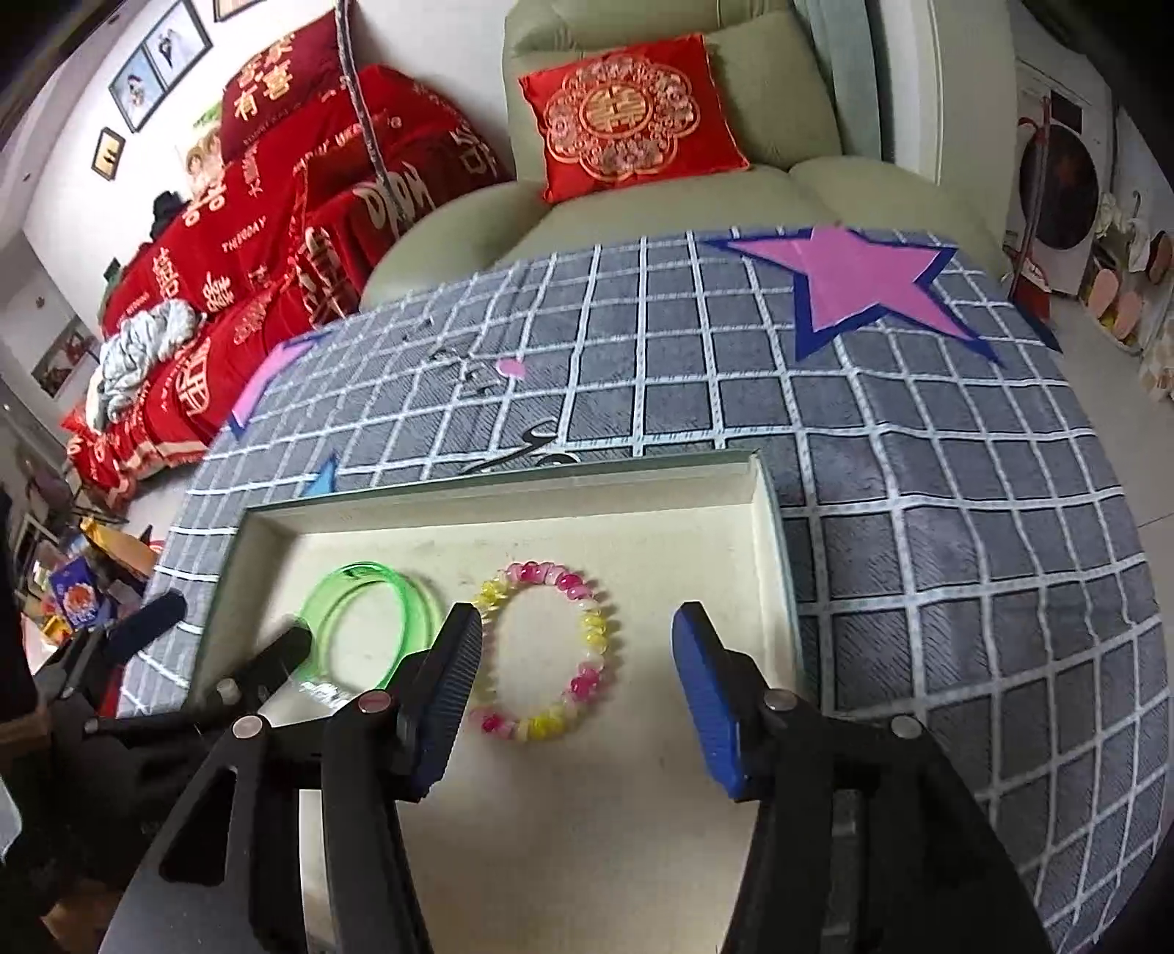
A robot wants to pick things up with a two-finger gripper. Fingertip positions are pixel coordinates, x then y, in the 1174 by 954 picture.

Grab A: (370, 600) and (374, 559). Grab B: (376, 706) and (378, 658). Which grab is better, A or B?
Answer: A

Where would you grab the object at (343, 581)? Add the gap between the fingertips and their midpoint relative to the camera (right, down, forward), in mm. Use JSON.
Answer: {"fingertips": [[361, 613], [386, 550]], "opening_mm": 35, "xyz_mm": [-101, 40, 208]}

